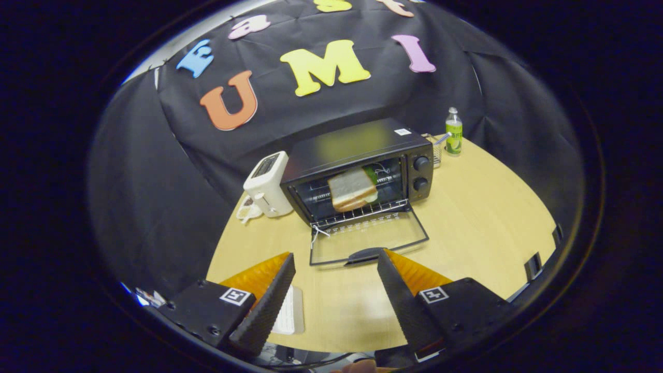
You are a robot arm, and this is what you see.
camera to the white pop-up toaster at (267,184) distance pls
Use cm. 44.1 centimeters.
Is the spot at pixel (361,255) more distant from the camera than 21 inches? No.
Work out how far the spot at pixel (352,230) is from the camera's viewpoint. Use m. Around 0.406 meters.
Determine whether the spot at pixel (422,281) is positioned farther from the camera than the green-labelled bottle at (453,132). No.
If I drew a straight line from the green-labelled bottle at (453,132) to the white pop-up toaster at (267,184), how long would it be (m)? It comes to 0.635 meters.
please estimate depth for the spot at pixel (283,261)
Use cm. The depth is 12.3 centimeters.
